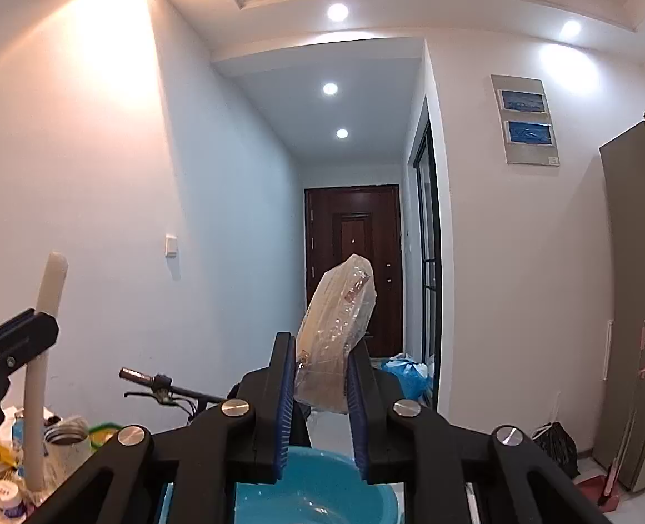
### How far into the scene is pixel (326, 428), counting from the camera? (in centimetres)
229

### What's the z-distance of pixel (403, 238) from the camera? (in centimetres)
397

### Would you say pixel (165, 69) or pixel (274, 403) is farther from the camera?
pixel (165, 69)

### How far off is pixel (333, 259) from whoever took this picture? (in centimetres)
421

### the depth at pixel (542, 195)? (in centimetres)
139

